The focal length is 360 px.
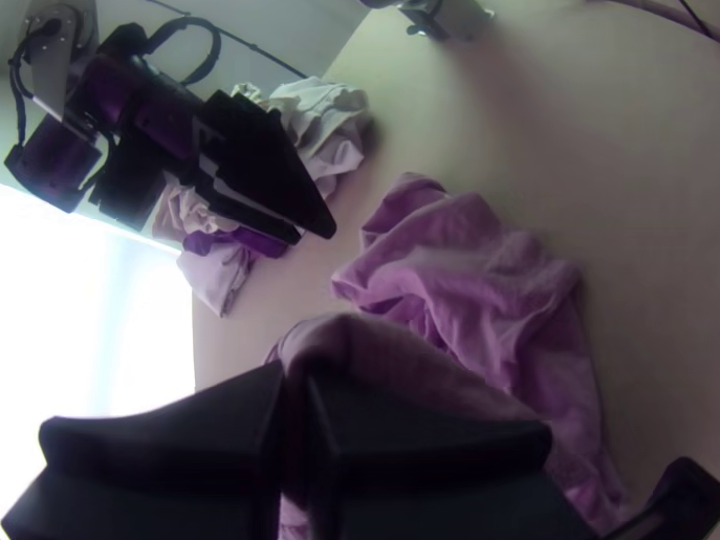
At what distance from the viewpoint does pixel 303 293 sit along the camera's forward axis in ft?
1.333

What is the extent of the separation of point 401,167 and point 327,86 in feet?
0.518

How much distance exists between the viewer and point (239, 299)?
53.2cm

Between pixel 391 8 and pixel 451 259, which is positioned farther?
pixel 391 8

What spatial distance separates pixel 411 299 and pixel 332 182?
21.0cm

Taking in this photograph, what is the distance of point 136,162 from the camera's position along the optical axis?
18.8 centimetres

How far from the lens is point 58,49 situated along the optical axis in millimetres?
131

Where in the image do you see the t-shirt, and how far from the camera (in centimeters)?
[486,278], 20.4 centimeters

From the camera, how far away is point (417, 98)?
360mm

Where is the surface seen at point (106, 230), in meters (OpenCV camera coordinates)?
(-0.727, -0.121, 0.857)

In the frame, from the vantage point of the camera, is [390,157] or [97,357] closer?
[390,157]

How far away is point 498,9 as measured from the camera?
0.295 m

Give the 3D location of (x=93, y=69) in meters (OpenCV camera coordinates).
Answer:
(-0.170, -0.139, 0.165)

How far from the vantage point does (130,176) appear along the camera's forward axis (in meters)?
0.188

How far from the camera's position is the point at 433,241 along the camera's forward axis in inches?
9.66

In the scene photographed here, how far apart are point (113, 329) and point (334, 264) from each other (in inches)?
23.87

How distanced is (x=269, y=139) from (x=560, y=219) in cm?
18.7

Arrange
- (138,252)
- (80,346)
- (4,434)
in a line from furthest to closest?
(138,252) > (80,346) > (4,434)
